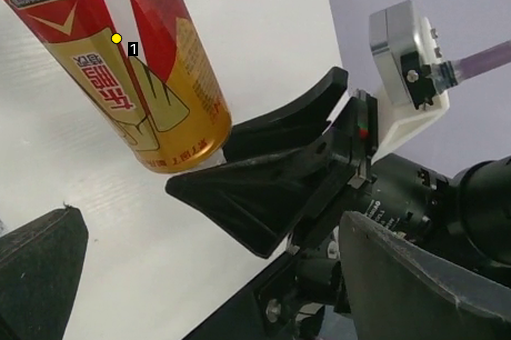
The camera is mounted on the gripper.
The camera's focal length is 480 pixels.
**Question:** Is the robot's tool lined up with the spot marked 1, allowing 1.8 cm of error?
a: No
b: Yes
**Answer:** a

